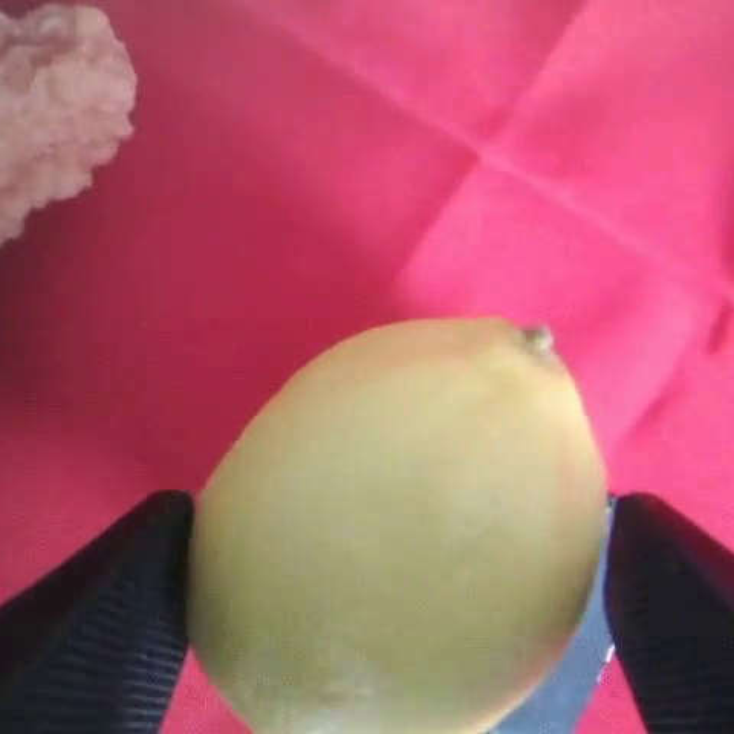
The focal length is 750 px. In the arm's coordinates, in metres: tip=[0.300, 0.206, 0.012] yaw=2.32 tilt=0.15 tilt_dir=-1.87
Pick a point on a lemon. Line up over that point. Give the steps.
Lemon: at (404, 522)
Spot straight below the gripper: (410, 550)
Offset right in the picture ~ -0.001 m
Offset up in the picture ~ 0.016 m
Picture right, in the arm's axes = (cos(yaw), sin(yaw)) = (cos(2.32), sin(2.32)) = (-0.681, 0.732)
Picture up, in the arm's axes = (-sin(yaw), cos(yaw)) = (-0.732, -0.681)
Move = offset right * picture right + offset up * picture up = -0.001 * (-0.681, 0.732) + 0.016 * (-0.732, -0.681) = (-0.011, -0.012) m
New position = tip + move = (0.300, 0.206) + (-0.011, -0.012) = (0.289, 0.194) m
Distance to move = sqrt((-0.011)**2 + (-0.012)**2) = 0.016 m
Lined up before the move (within 0.02 m)? 0.016 < 0.02, so yes
